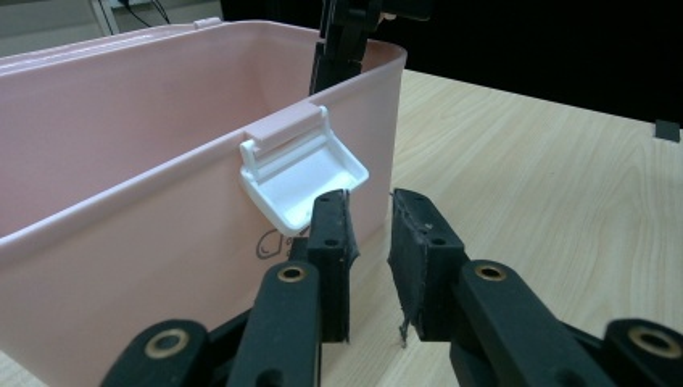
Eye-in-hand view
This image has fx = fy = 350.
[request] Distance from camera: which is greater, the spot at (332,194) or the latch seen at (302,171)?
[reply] latch seen at (302,171)
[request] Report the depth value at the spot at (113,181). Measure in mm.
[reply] 243
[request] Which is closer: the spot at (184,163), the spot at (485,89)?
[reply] spot at (184,163)
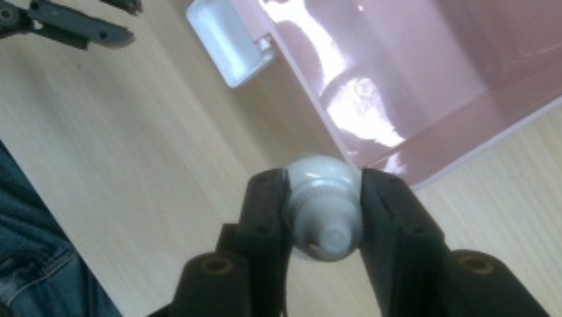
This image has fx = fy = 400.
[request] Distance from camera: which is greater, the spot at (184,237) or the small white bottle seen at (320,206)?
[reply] spot at (184,237)
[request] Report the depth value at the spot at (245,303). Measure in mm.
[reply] 60
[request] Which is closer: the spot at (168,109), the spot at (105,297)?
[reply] spot at (168,109)
